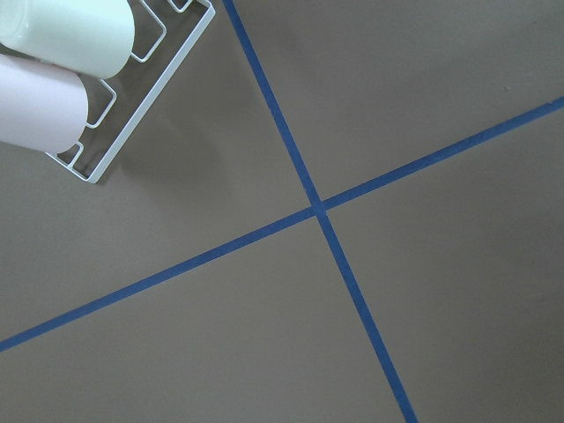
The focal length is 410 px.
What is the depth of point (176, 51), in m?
0.433
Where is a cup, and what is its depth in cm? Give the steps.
Position in the image: (44, 100)
Opposite edges: (32, 148), (47, 64)
Span in pixels = √((47 - 32)² + (148 - 64)²) = 85 px
Real span ≈ 6.8 cm
Distance = focal length × real span / span in pixels = 410 × 6.8 / 85 = 32.8 cm
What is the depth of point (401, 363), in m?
0.371
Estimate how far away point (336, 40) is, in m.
0.412
